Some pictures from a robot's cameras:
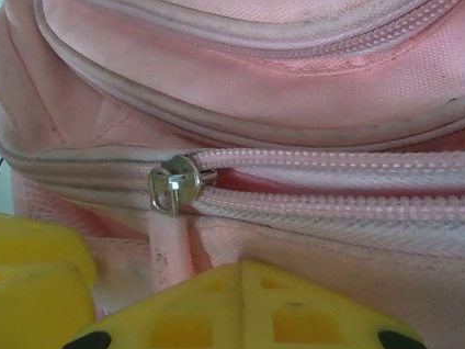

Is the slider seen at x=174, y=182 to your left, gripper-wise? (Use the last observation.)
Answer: Yes
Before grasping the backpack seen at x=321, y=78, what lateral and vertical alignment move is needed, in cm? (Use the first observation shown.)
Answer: It needs 2.1 cm right and 3.2 cm up.
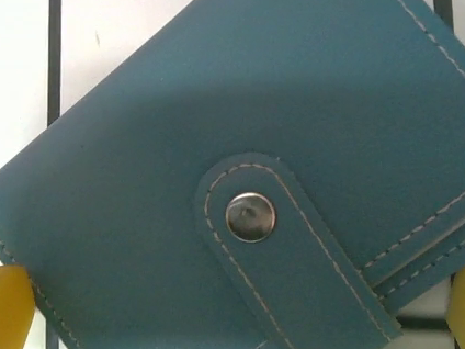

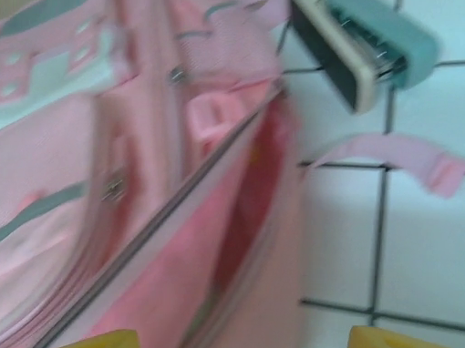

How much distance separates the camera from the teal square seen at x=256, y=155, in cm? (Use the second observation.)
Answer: Estimated at 8.0 cm.
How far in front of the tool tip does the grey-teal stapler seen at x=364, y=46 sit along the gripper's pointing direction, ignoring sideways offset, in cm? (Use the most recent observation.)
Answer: About 22.1 cm along the axis.
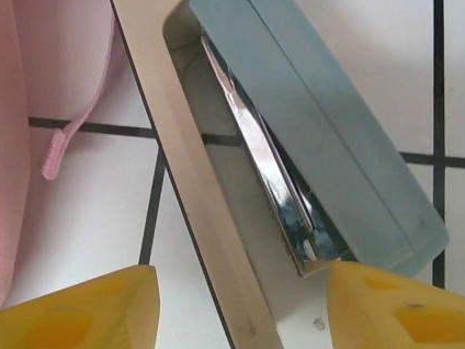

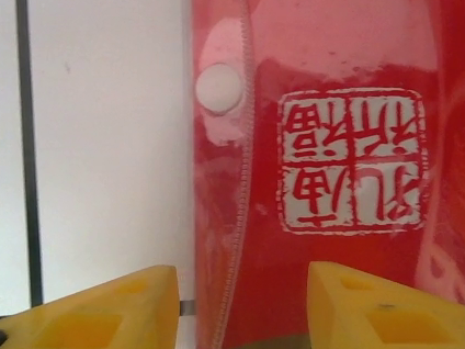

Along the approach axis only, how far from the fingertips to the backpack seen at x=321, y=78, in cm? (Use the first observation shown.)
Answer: It's 4.1 cm.
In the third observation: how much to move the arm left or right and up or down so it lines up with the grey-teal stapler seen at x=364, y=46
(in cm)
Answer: Slide 9.1 cm right and 6.5 cm up.
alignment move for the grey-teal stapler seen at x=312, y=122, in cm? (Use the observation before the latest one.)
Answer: Correction is 2.1 cm right and 1.7 cm up.
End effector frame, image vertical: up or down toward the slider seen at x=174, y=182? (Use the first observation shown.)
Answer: That's a move up.
